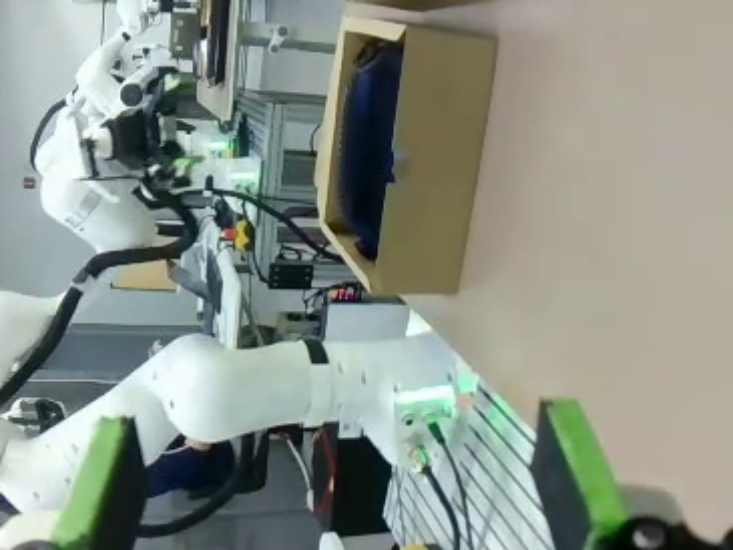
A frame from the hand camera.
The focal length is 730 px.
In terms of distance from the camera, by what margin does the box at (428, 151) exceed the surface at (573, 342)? 0.115 meters.
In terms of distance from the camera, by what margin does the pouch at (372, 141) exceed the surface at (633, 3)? 0.276 meters.
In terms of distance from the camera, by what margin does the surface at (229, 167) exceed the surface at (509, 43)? 1.839 meters.
